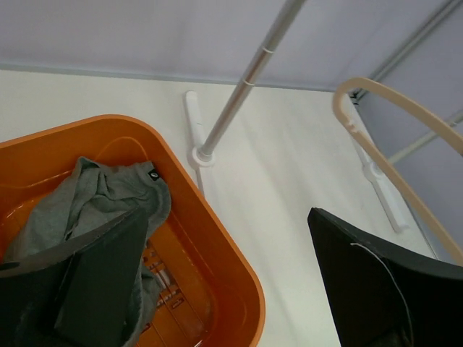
sideways offset the orange basket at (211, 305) vs gripper
(in mm) Return JSON. Count right as positive.
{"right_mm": -35}
How far must I push the gripper forward so the fingertips line up with the orange basket, in mm? Return JSON.
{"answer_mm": 63}
